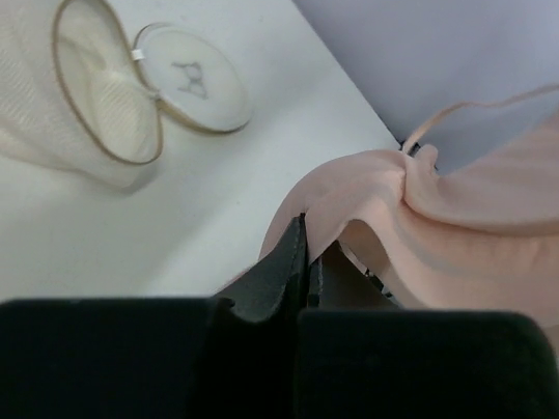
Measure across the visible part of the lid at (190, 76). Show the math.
Real size ≈ 15.6 cm
Edges: (159, 24), (223, 130)
Size in pixels = √((223 − 159)² + (130 − 24)²) = 124 px
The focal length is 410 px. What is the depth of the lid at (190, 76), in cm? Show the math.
Distance from the camera = focal length × real size ÷ size in pixels = 410 × 15.6 ÷ 124 = 51.6 cm
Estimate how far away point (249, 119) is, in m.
0.552
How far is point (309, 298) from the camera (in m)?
0.081
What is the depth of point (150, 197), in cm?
41.4
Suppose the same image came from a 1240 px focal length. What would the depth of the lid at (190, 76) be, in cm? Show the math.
Distance from the camera = focal length × real size ÷ size in pixels = 1240 × 15.6 ÷ 124 = 156.0 cm
